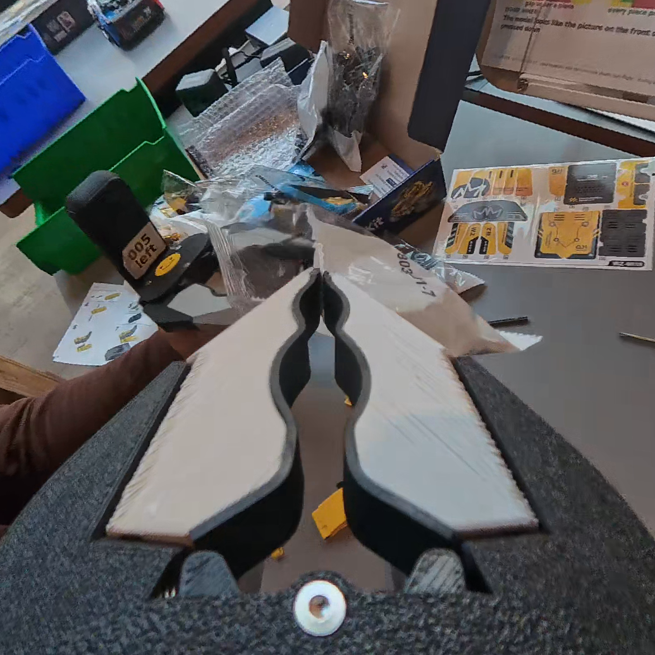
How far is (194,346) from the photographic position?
16.36 inches

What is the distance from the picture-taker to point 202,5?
0.853 m

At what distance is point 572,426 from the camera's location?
14.00 inches

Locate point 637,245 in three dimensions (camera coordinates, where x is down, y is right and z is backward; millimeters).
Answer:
(-73, 272, -399)

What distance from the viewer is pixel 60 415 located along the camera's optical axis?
0.465 metres

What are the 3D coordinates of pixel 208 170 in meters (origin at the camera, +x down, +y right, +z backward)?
(-0.228, -0.175, -0.644)

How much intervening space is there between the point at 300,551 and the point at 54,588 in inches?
14.71

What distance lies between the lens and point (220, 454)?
7.5cm

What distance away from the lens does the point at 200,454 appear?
7.5 cm

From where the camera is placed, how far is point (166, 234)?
59.1 cm

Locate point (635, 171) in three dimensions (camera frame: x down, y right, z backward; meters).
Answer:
(-0.149, 0.292, -0.431)

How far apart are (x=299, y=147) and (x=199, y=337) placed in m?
0.325

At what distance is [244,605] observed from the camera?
52 millimetres

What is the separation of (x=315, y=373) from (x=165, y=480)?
399 mm

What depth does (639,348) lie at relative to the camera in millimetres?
362
